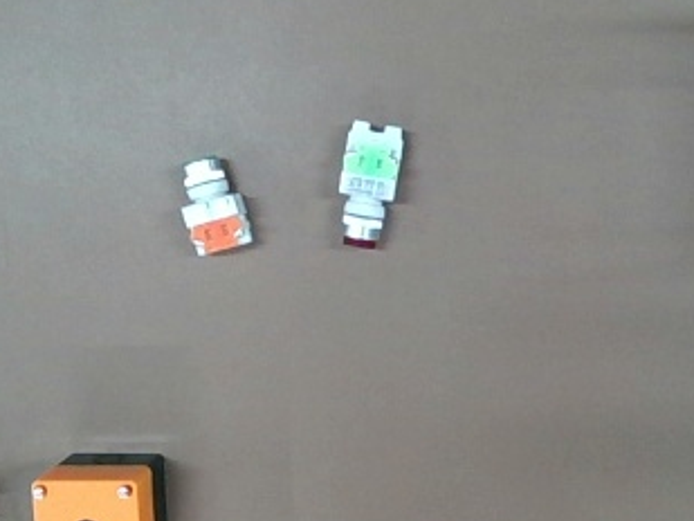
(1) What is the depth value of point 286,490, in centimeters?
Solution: I'd estimate 63.8 cm.
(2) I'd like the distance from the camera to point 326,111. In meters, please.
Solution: The camera is 0.615 m from point 326,111.
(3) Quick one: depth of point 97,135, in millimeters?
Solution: Depth: 630 mm.
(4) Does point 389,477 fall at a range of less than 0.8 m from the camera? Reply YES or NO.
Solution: YES
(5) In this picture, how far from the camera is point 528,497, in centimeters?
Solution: Its depth is about 62.3 cm.
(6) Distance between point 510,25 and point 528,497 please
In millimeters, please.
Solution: Around 335 mm.
